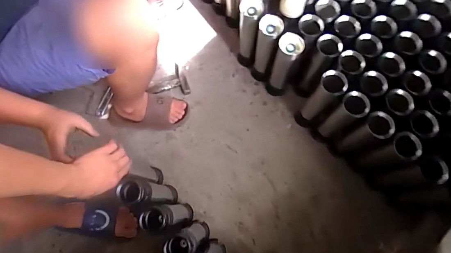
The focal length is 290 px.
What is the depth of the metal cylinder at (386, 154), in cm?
80.4
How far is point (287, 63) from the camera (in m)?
0.864
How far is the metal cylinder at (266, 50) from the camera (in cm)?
91.0
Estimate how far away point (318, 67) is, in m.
0.841
